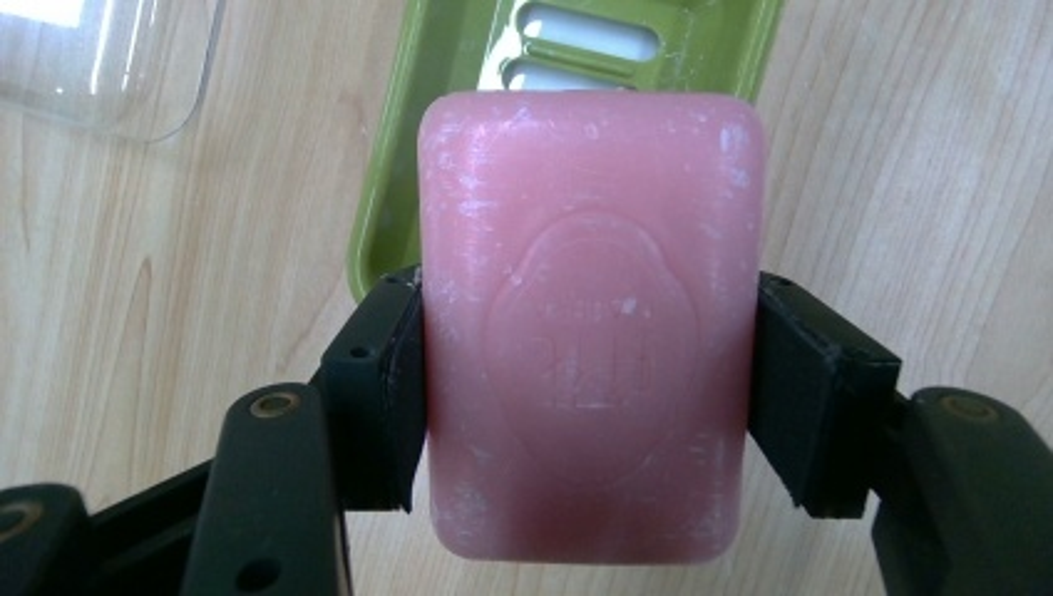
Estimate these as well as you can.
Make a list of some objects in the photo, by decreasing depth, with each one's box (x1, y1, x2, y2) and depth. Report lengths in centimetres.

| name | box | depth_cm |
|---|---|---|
| clear plastic container | [0, 0, 224, 142] | 18.3 |
| green plastic soap dish | [348, 0, 782, 300] | 15.1 |

